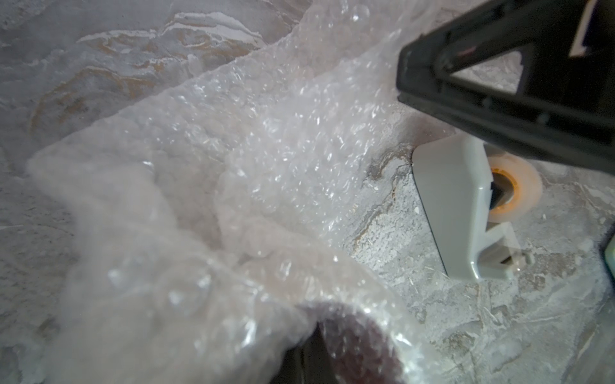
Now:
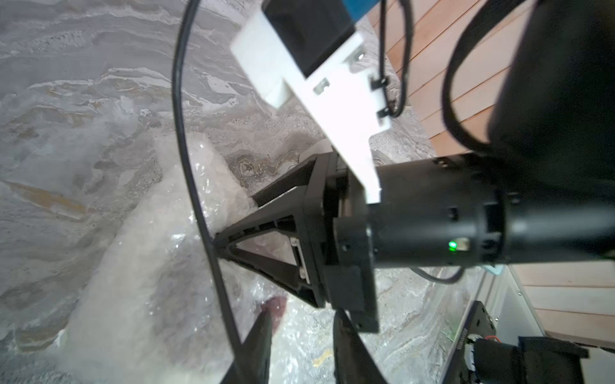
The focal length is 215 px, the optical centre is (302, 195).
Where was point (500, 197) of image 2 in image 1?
moved
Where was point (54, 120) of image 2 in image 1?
[107, 88]
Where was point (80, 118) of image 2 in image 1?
[138, 86]
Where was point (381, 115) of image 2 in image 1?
moved
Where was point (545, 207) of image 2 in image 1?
moved
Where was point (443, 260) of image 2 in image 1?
moved
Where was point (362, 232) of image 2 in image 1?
moved
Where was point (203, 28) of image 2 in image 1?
out of view
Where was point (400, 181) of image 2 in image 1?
moved
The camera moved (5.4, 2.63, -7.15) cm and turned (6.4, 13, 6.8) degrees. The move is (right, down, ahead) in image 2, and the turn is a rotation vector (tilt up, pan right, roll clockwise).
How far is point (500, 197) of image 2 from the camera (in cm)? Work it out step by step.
Same point in image 1: it moved, so can't triangulate
Estimated depth: about 9.1 cm
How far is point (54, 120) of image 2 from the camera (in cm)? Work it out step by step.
Same point in image 1: (107, 88)
Lens distortion: small, but non-square pixels can throw off triangulation
Estimated depth: about 17.3 cm
